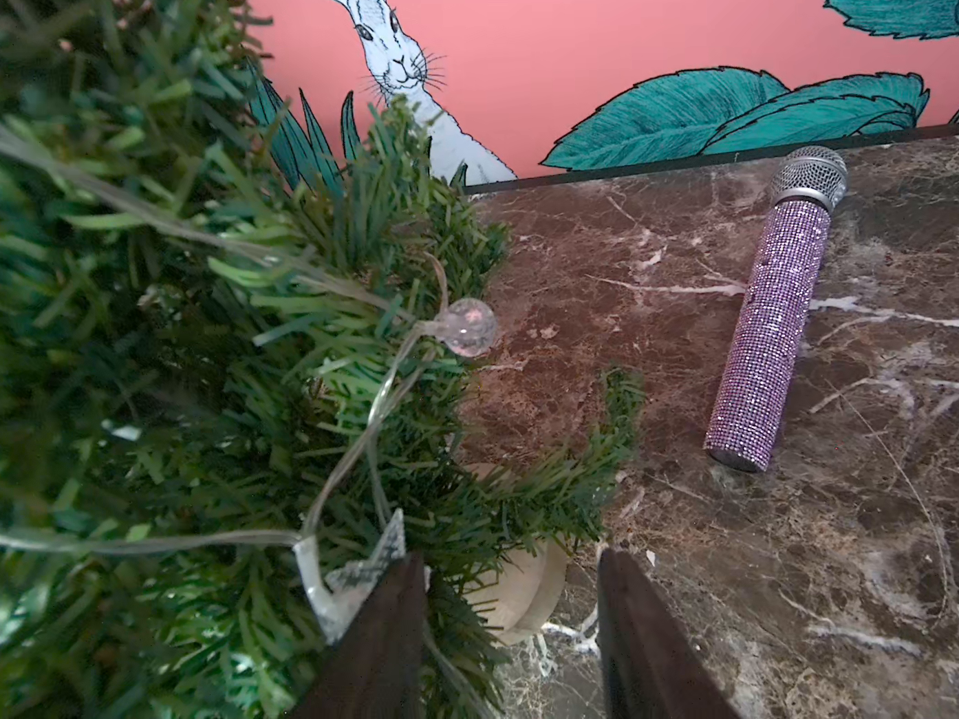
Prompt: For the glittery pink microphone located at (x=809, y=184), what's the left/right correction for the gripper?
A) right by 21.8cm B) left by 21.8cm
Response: A

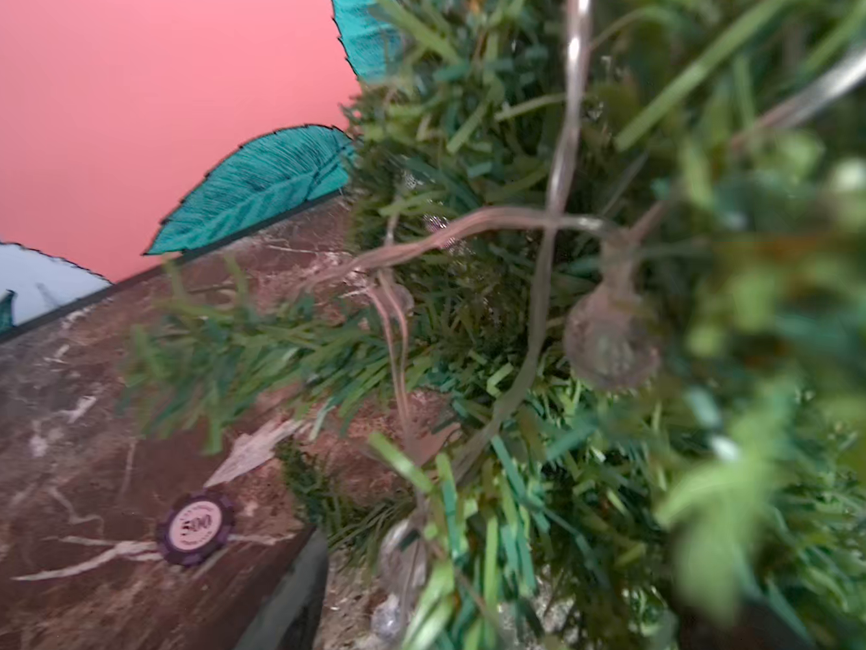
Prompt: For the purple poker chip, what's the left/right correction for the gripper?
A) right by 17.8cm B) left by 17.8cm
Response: B

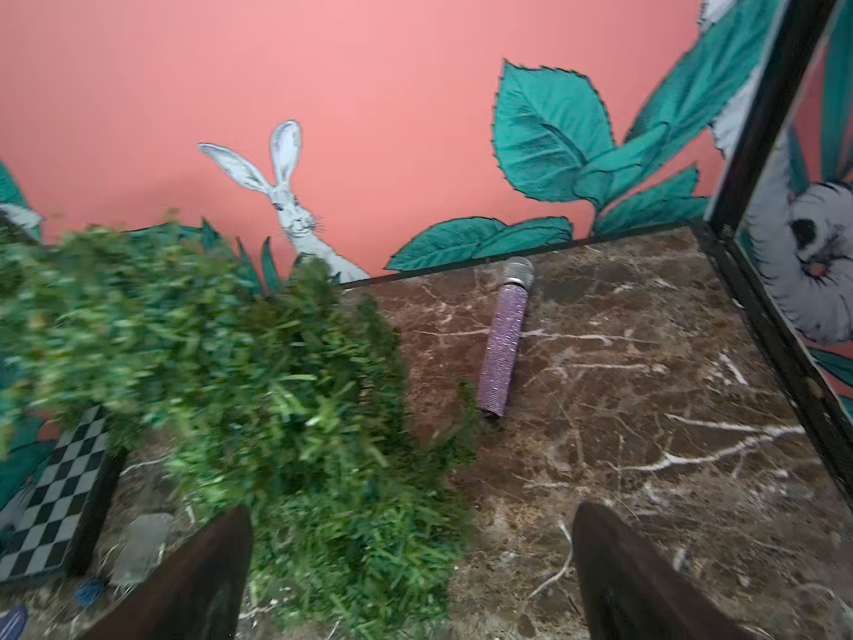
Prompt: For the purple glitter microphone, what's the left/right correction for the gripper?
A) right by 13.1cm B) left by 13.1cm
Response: A

